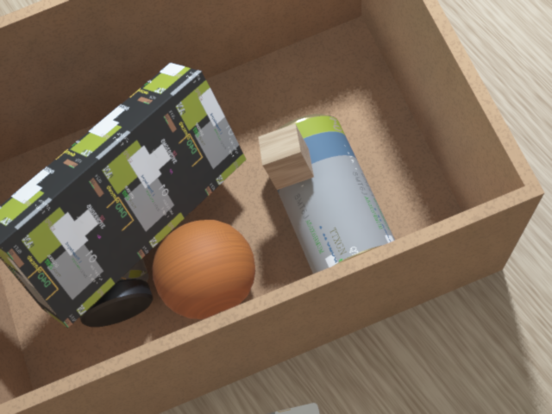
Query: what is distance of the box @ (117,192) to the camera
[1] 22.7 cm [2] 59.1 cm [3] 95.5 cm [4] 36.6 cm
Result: 2
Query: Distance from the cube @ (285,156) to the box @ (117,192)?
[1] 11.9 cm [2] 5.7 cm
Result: 1
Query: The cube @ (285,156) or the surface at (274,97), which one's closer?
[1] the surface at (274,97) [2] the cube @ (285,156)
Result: 2
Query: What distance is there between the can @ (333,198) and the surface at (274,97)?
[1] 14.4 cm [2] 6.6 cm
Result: 1
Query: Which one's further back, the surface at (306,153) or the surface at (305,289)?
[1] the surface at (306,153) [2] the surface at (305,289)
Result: 1
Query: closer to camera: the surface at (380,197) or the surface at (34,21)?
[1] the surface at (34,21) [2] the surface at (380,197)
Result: 1
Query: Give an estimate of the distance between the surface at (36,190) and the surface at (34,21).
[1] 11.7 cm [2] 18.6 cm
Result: 1
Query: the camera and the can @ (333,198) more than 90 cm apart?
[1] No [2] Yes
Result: 1
